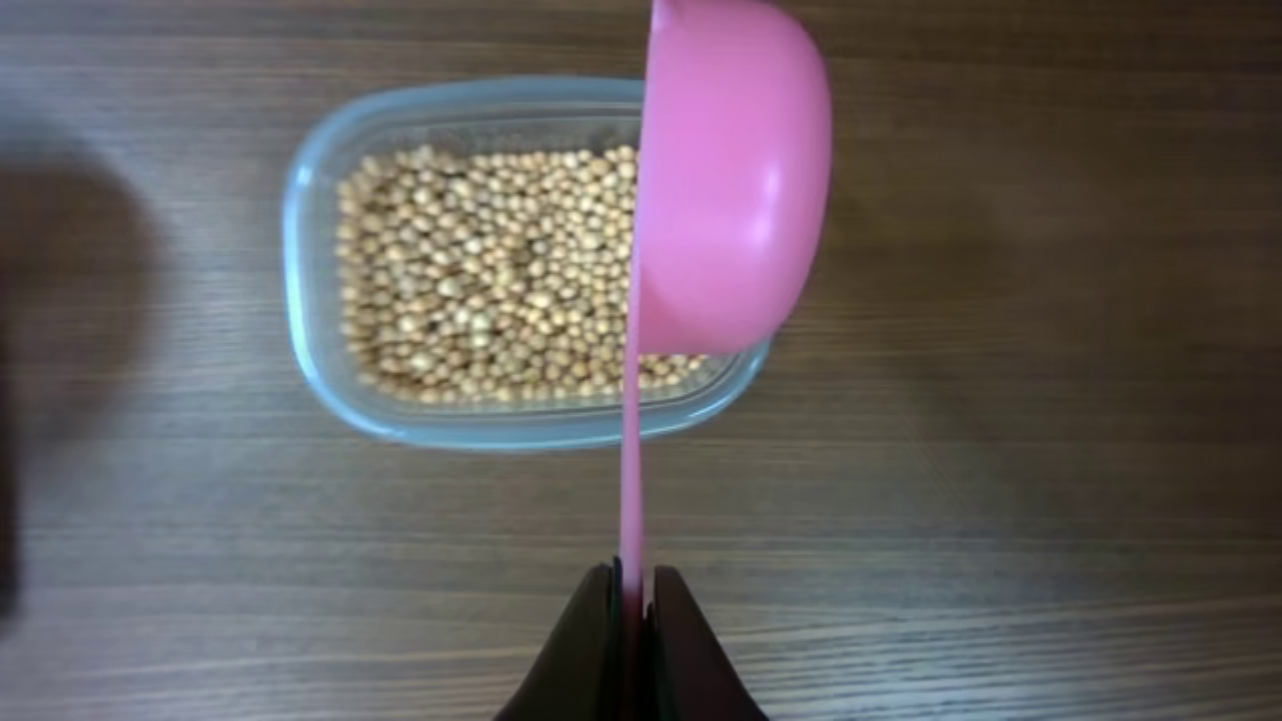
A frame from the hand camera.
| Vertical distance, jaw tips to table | 19.3 centimetres |
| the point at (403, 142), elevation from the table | 6.1 centimetres |
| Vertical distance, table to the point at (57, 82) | 0.0 centimetres |
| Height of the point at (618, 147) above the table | 4.4 centimetres |
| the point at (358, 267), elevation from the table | 5.9 centimetres |
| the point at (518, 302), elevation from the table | 4.0 centimetres |
